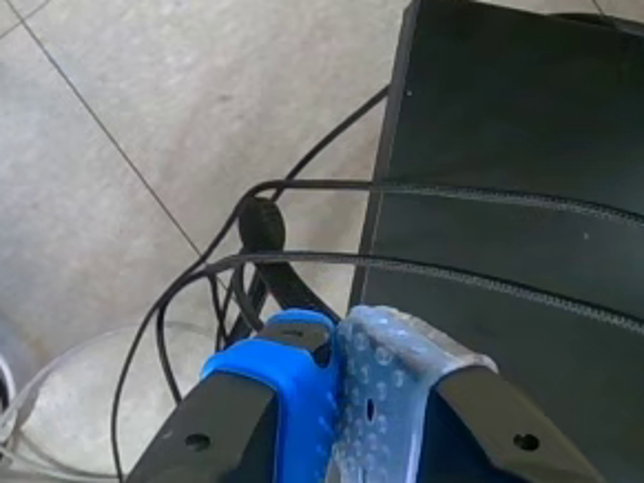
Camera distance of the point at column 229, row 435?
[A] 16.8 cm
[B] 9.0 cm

[B]

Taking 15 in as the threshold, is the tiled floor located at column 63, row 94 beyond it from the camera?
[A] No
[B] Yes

[B]

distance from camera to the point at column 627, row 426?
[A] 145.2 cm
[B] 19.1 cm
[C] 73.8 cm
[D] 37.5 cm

[D]

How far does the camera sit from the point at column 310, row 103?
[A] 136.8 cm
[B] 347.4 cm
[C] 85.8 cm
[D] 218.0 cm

[C]

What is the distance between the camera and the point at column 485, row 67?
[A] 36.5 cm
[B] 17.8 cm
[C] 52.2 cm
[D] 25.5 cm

[A]

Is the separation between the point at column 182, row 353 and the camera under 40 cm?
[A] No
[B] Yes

[A]

